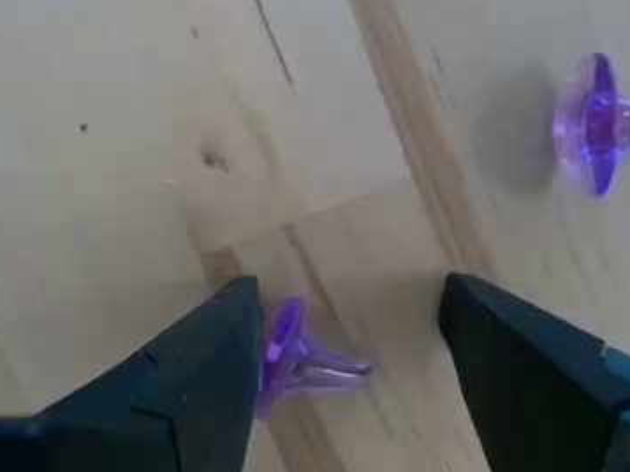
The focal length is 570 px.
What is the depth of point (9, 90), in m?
0.107
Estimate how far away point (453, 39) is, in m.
0.103
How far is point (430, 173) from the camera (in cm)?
10.7
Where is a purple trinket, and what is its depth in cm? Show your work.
Location: (296, 358)
Endpoints: (282, 302), (314, 390)
Size in pixels = √((314 - 282)² + (390 - 302)²) = 94 px
Actual size ≈ 1.9 cm
Distance from the camera = focal length × actual size / size in pixels = 570 × 1.9 / 94 = 11.5 cm
